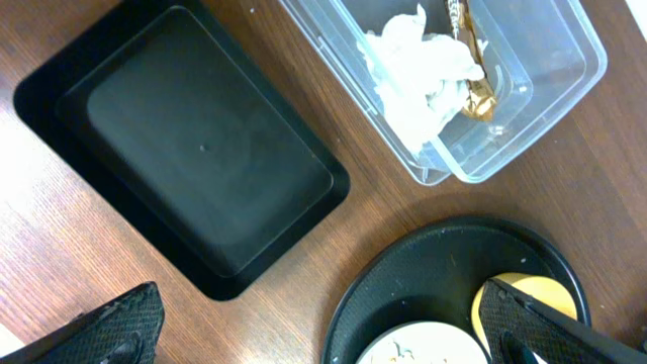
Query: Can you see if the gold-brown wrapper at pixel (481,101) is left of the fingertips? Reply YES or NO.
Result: NO
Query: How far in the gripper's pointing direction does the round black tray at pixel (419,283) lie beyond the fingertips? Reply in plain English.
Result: Moving straight along its axis, the tool tip reaches the level of the round black tray at pixel (419,283) after 234 millimetres.
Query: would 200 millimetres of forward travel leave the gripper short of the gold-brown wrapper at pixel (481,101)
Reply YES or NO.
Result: YES
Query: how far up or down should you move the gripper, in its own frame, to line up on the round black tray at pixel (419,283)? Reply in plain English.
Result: For the arm to point straight at the round black tray at pixel (419,283), its up/down shift in the gripper frame is 213 millimetres down.
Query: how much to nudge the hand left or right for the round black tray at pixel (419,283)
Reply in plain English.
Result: Compared with the fingertips, the round black tray at pixel (419,283) sits off to the side by 115 millimetres to the right.
